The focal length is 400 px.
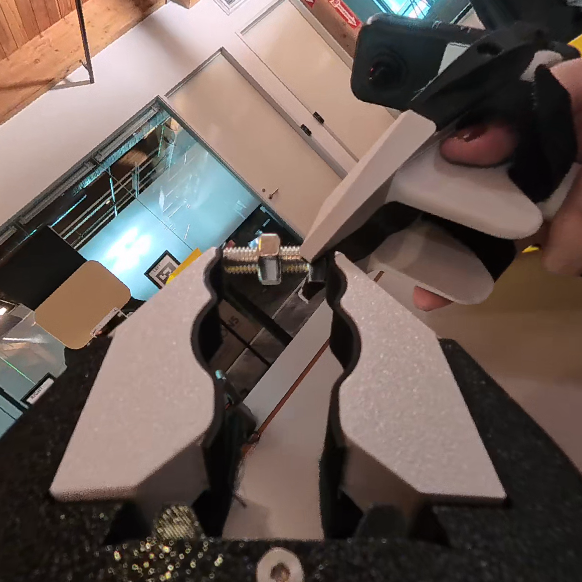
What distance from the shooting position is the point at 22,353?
350.3cm

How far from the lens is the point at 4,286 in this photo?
145.6 cm

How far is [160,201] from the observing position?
4.08 meters

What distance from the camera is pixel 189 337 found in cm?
9.2

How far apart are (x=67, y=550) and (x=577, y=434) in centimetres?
26.8

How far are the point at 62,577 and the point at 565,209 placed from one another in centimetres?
18.6

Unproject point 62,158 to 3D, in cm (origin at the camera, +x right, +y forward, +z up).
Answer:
(-215.0, 370.2, 124.0)

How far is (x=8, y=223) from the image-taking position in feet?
11.44

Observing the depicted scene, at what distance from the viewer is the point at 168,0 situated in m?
4.25

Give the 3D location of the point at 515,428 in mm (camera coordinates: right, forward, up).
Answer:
(40, 74, -25)

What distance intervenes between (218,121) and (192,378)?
186.19 inches

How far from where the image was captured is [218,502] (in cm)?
47.6

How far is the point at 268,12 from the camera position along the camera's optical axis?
469.8 cm

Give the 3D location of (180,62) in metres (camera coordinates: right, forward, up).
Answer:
(-1.182, 4.235, 2.407)

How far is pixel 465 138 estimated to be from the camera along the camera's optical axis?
0.15 meters
